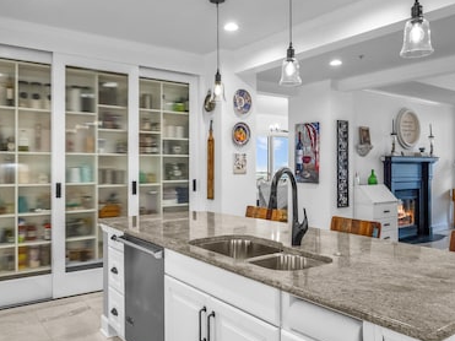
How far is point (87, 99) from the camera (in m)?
4.35
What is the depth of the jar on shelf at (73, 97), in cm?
427.7
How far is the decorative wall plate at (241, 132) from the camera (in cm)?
495.5
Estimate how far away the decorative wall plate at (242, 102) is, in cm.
499.2
